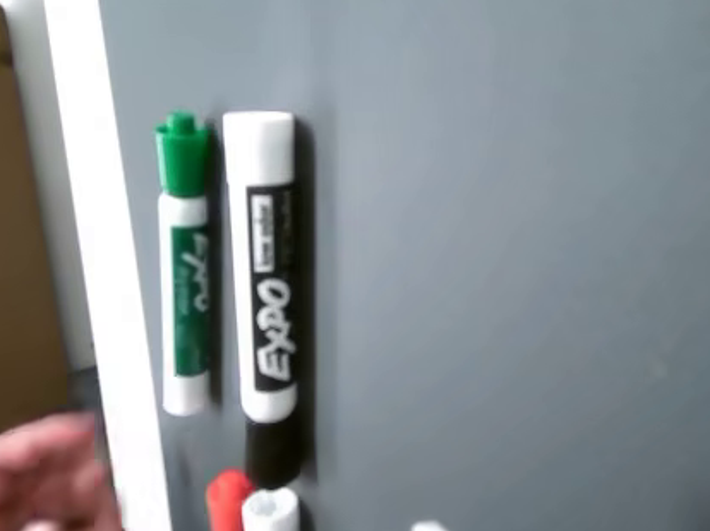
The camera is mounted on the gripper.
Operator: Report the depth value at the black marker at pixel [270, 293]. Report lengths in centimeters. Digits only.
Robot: 17.0
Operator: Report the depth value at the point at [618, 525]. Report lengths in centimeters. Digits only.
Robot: 10.8
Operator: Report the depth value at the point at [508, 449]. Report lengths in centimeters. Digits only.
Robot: 12.6
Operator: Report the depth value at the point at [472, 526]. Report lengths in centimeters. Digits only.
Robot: 14.0
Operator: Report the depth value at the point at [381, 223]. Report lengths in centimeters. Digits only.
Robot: 14.5
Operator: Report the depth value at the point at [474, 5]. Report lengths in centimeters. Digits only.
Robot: 10.9
